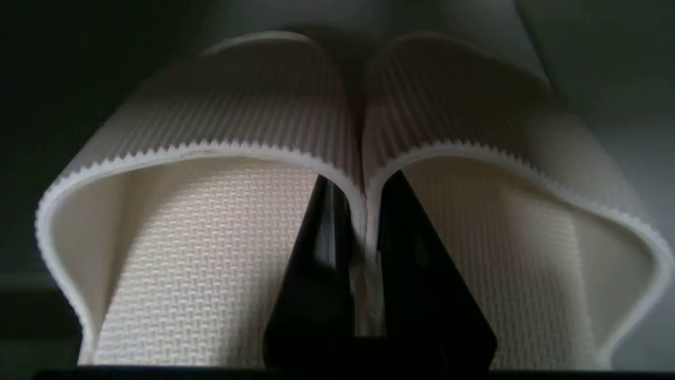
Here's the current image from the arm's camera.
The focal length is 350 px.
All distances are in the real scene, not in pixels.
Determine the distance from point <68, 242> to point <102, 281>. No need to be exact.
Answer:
2 centimeters.
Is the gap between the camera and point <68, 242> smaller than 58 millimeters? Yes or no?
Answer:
No.
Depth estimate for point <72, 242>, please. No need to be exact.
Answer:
14 centimeters.
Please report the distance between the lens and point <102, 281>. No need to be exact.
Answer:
14 centimeters.
